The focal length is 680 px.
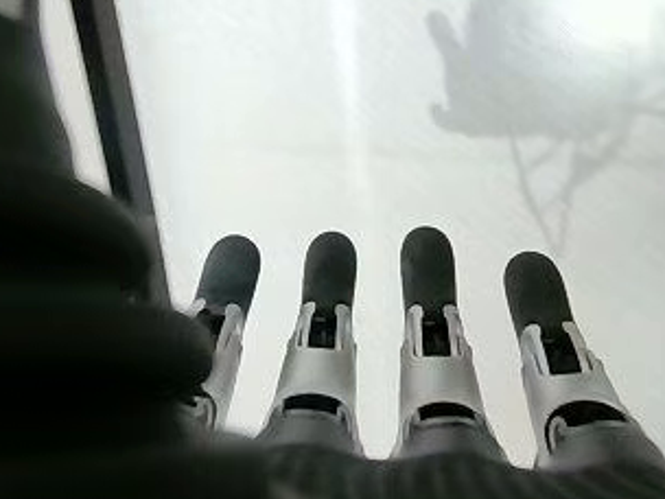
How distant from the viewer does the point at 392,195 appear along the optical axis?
66.6 cm

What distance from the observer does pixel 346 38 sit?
605mm

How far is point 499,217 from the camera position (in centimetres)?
64.9

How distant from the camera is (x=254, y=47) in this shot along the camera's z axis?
0.632 metres

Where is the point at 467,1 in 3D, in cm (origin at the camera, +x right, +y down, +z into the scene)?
(11.6, -21.2, 56.1)

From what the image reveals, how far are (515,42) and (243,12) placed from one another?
25.0cm

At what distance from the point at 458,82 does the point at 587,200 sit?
0.157m

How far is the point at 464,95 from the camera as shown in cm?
60.1

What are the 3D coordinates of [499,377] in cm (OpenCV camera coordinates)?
(16.8, 12.2, 72.7)

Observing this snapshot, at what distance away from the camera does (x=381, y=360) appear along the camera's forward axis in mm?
754

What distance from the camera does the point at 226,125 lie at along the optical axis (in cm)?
67.7

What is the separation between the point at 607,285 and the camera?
65.3cm

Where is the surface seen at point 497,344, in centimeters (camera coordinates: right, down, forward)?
(16.4, 8.9, 71.1)

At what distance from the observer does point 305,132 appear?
25.94 inches

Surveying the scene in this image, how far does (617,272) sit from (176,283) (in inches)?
17.71
